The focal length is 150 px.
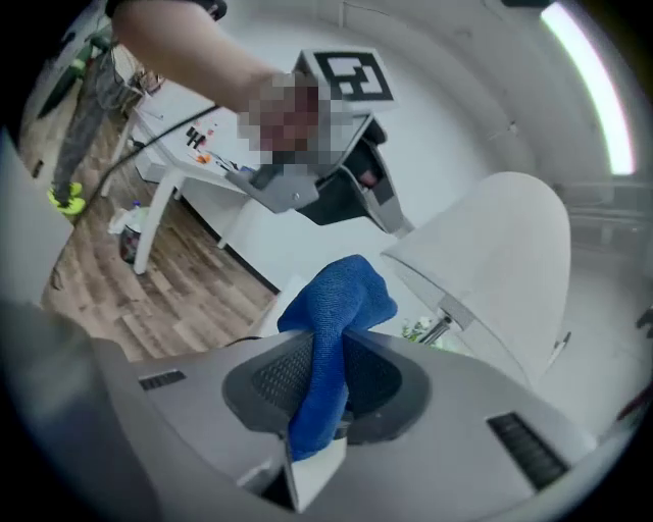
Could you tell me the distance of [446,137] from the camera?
115.9 centimetres

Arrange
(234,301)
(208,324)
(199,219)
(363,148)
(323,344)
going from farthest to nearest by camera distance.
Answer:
(199,219) → (234,301) → (208,324) → (363,148) → (323,344)

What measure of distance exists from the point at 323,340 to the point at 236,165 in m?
1.912

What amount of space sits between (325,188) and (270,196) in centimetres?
7.1

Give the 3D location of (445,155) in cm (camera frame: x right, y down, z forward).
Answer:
(121.6, -104.8, 120.6)

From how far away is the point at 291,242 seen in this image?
61.19 inches

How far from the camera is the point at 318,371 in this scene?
0.277ft

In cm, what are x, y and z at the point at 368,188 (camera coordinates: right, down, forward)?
(3.8, -6.5, 13.7)

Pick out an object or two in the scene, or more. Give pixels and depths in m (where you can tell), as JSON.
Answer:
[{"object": "shade", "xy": [501, 260]}, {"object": "cloth", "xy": [336, 306], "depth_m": 0.096}]

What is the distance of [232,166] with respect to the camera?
1.275 m

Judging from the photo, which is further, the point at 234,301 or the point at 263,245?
the point at 263,245

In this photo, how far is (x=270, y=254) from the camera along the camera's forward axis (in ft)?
5.193

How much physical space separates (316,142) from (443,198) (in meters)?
1.759

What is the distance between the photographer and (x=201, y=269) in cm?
111.0

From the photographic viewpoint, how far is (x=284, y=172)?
0.110 m

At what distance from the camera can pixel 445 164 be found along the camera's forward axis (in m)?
1.228

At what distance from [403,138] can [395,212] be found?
5.400 feet

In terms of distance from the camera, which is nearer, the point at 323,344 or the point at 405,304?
the point at 323,344
